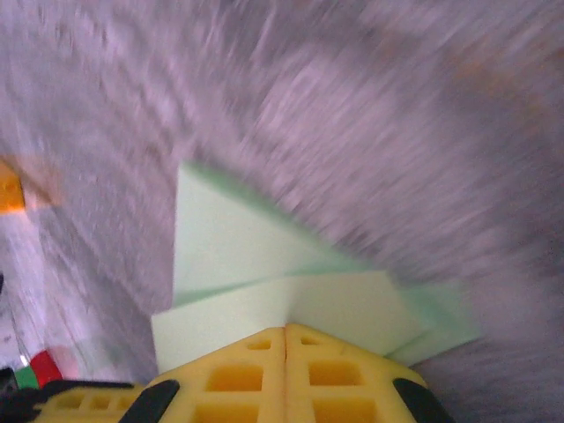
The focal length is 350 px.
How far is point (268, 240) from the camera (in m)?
0.091
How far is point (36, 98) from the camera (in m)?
0.207
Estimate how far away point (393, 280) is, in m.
0.070
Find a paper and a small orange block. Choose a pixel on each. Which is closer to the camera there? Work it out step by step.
Paper: pixel (437, 304), depth ≈ 6.4 cm
Small orange block: pixel (12, 202), depth ≈ 29.1 cm
Depths: 6.4 < 29.1
Answer: paper
